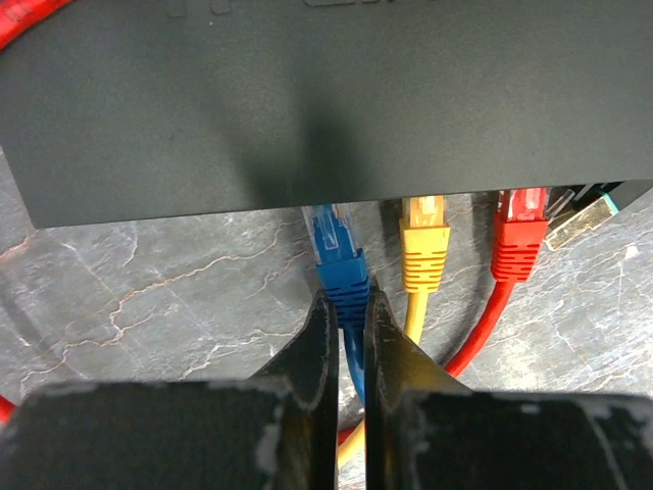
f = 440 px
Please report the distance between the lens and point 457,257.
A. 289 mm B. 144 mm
B.
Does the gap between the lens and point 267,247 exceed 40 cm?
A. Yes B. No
B.
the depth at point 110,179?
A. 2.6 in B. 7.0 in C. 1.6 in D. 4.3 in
D.
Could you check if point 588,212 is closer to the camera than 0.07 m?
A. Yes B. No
B.
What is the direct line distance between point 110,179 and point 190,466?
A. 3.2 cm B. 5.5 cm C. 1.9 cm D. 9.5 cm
D.
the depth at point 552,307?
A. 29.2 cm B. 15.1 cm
B.
